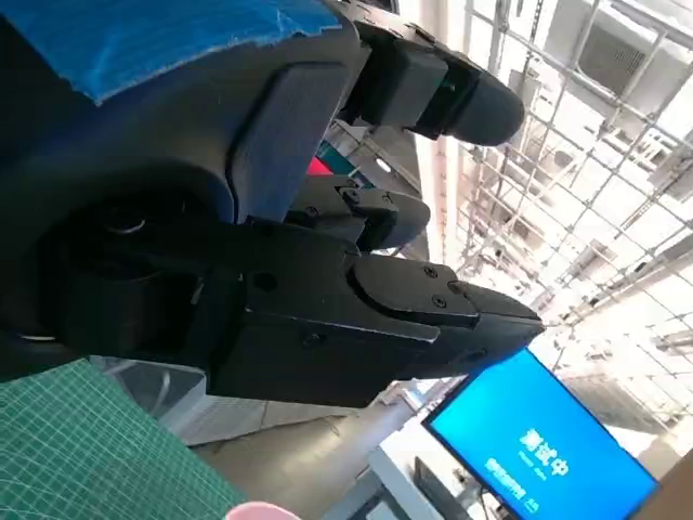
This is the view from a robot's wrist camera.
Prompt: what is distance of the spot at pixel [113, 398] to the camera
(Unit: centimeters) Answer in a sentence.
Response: The distance from the camera to the spot at pixel [113, 398] is 41 centimeters.

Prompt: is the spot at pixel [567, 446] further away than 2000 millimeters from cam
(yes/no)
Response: no

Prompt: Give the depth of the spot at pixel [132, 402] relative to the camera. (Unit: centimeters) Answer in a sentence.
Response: The distance between the lens and the spot at pixel [132, 402] is 44 centimeters.

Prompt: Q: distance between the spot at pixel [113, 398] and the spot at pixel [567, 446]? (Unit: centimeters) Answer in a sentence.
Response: From the spot at pixel [113, 398] to the spot at pixel [567, 446] it is 112 centimeters.

